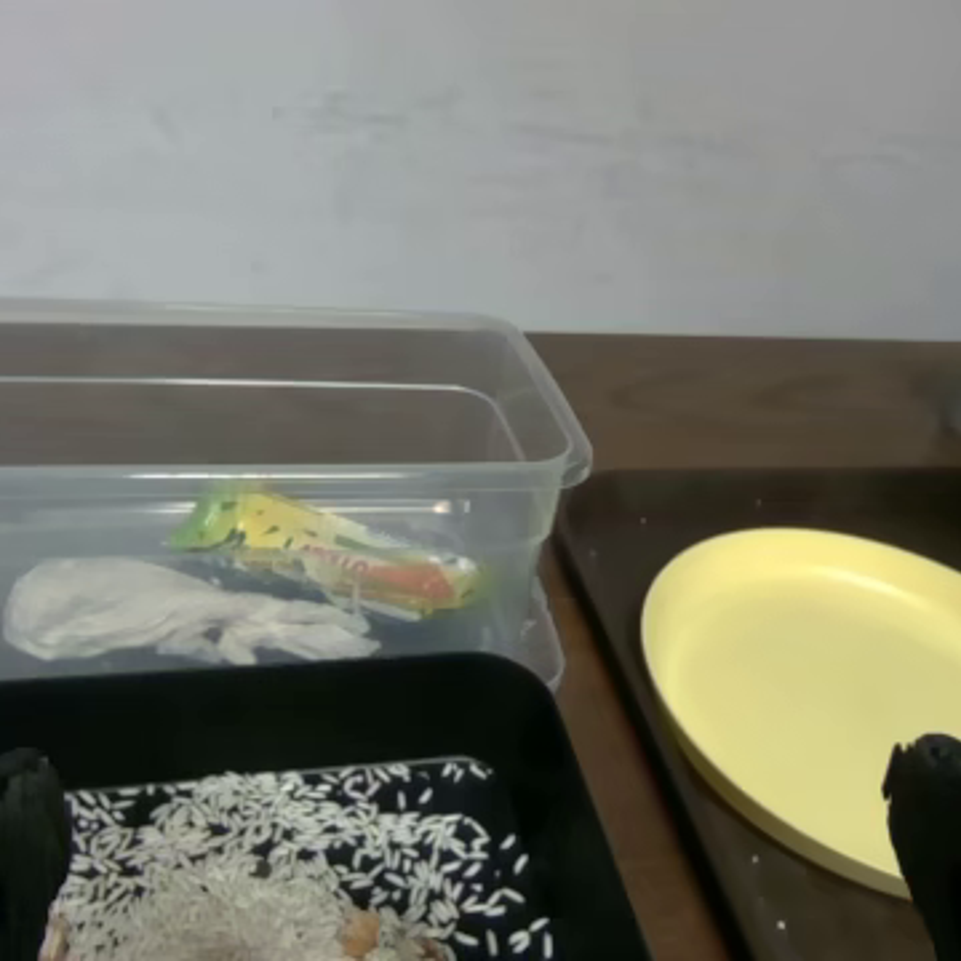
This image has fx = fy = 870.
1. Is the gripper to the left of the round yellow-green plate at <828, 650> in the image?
yes
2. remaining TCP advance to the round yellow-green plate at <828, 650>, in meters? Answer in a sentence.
In the pointing direction, the distance still to close between the jaws and the round yellow-green plate at <828, 650> is 0.223 m.
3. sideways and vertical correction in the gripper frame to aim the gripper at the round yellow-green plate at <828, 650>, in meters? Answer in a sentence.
To center the round yellow-green plate at <828, 650> on the tool axis, the gripper moves 0.149 m to the right and 0.149 m down.
